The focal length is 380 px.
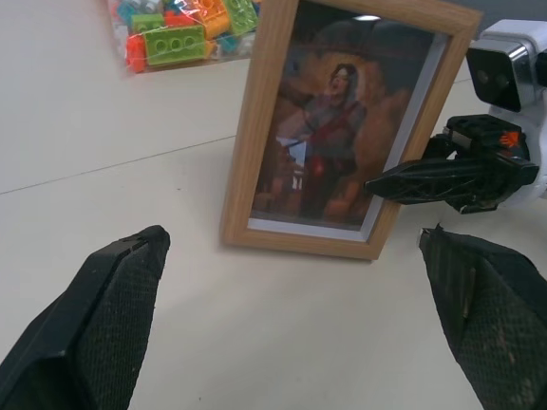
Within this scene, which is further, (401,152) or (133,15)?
(133,15)

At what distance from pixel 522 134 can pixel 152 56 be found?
338 millimetres

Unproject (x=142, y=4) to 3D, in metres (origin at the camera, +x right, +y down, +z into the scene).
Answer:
(-0.134, -0.206, 0.380)

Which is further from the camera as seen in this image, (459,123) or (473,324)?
(459,123)

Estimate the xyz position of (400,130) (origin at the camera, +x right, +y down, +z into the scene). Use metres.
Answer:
(0.077, -0.045, 0.230)

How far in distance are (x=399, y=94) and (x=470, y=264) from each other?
0.164m

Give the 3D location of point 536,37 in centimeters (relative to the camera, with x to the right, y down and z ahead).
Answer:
(13.9, -8.9, 20.2)

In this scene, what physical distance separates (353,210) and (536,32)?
0.456 ft

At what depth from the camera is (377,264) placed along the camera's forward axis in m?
0.279

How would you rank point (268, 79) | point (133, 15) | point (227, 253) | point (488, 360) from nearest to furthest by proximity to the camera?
point (488, 360)
point (268, 79)
point (227, 253)
point (133, 15)

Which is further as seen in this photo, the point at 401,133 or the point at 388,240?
the point at 388,240

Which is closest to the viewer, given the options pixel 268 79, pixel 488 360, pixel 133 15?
pixel 488 360

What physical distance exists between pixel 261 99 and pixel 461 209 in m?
0.147

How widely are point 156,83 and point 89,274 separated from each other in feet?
1.116

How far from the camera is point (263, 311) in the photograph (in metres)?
0.235

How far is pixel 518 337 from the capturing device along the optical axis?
65mm

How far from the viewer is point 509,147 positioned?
224 mm

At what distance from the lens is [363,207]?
0.840 feet

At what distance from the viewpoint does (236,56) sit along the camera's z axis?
0.445 metres

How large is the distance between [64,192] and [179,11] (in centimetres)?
23.7

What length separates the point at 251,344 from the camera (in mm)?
218

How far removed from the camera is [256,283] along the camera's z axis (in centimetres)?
24.7

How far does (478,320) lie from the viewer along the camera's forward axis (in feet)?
0.252
